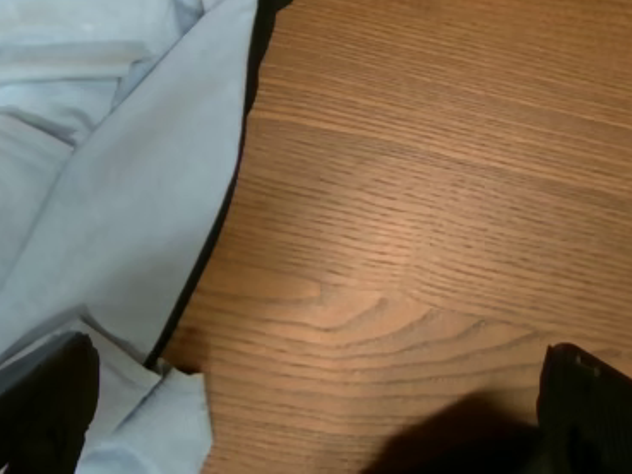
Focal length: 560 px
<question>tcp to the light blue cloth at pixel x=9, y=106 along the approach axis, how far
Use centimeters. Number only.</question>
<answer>19.7</answer>
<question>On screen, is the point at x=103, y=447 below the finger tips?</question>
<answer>yes</answer>
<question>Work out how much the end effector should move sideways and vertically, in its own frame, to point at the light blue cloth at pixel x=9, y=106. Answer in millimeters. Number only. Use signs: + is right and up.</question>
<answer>(-160, -25)</answer>
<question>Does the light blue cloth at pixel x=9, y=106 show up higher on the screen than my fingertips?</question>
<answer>yes</answer>
